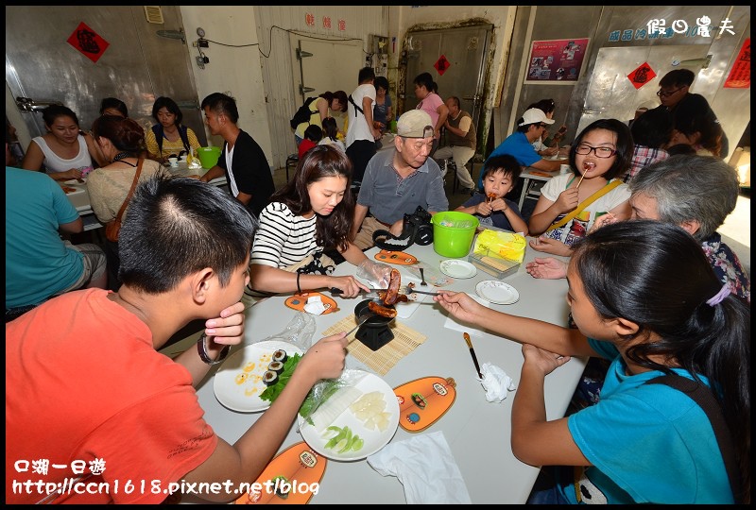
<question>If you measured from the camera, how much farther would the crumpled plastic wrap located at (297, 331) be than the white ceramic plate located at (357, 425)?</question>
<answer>about 0.224 m</answer>
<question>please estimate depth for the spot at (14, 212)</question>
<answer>about 1.398 m</answer>
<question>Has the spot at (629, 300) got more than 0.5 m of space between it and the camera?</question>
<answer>yes</answer>
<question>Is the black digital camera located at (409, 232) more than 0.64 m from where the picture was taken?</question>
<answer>yes</answer>
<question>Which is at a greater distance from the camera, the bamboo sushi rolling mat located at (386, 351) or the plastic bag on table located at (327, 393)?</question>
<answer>the bamboo sushi rolling mat</answer>
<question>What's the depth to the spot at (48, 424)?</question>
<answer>about 0.621 m</answer>
